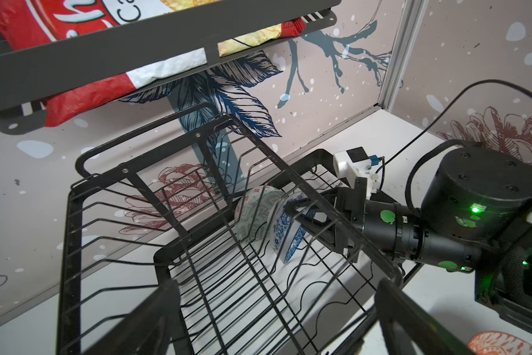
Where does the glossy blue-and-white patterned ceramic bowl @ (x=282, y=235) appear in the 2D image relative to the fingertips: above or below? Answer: Above
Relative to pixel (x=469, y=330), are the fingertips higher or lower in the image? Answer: Higher
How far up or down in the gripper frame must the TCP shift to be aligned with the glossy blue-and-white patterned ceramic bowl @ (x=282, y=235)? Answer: 12.1 centimeters down
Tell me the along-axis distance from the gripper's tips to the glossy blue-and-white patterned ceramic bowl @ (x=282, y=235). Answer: 16.3 centimeters
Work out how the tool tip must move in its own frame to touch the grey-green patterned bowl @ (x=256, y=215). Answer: 3.0 centimeters to the left, 13.5 centimeters down and 22.5 centimeters forward
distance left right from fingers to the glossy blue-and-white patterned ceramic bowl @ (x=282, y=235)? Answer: 1.4 centimeters to the right
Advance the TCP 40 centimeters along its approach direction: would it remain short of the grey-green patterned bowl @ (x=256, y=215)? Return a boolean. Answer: False
